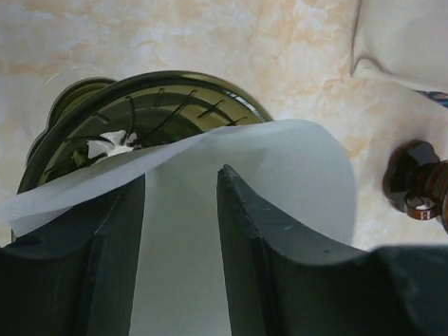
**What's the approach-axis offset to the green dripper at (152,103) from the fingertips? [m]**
Roughly 0.006 metres

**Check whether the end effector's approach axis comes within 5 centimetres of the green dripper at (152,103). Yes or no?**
Yes

